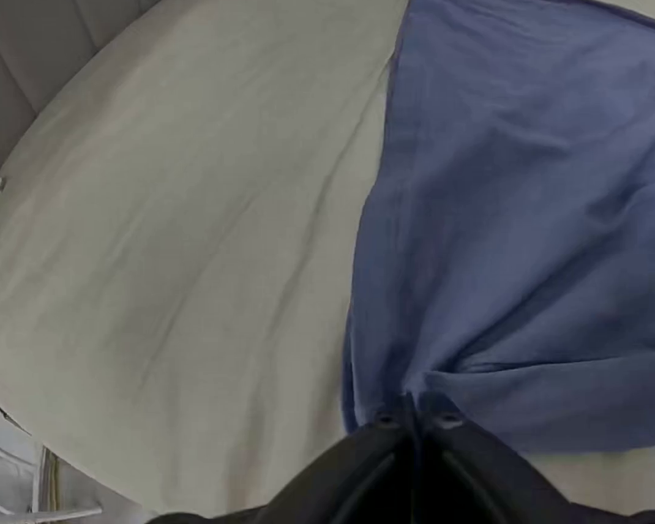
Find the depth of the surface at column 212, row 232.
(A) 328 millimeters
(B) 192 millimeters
(B) 192 millimeters

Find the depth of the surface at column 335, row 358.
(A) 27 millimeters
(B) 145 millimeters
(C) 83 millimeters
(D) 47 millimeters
(B) 145 millimeters

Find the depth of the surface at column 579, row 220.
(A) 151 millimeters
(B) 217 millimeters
(A) 151 millimeters

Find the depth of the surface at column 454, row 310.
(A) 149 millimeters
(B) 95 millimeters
(A) 149 millimeters

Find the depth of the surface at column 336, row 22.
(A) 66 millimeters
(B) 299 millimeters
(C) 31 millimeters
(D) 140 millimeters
(B) 299 millimeters

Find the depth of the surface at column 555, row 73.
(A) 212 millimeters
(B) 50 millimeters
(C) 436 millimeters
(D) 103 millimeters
(A) 212 millimeters

